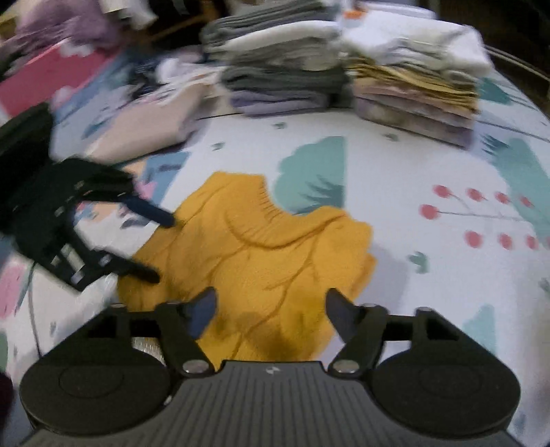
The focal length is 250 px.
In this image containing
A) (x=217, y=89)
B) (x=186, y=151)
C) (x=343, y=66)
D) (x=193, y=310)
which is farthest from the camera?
(x=217, y=89)

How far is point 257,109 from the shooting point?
0.462 meters

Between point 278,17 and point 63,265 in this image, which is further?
point 278,17

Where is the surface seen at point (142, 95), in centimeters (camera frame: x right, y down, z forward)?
(-54.0, -56.4, 86.6)

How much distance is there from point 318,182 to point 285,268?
0.187m

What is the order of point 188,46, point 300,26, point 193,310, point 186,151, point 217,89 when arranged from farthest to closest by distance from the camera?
1. point 188,46
2. point 217,89
3. point 186,151
4. point 300,26
5. point 193,310

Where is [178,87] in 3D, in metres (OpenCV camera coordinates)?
(-0.339, -0.522, 0.790)

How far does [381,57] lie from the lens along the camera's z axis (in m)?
0.274

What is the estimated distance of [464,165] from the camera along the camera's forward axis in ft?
0.976

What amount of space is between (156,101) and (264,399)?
94.0 centimetres

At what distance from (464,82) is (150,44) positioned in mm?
1229

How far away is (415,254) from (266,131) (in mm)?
324

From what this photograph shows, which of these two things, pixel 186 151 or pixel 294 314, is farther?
pixel 186 151

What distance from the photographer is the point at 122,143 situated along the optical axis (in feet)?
1.532

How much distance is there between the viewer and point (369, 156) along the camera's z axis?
1.121 feet

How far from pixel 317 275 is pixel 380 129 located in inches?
13.27

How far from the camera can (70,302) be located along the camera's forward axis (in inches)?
11.29

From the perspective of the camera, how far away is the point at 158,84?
870mm

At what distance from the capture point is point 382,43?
27.0cm

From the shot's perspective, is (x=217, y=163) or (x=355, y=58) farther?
(x=217, y=163)

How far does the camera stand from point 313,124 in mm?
422

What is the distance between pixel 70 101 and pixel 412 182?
1.187 m

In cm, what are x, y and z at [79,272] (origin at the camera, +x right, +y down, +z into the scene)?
(-13.6, 3.1, 14.2)
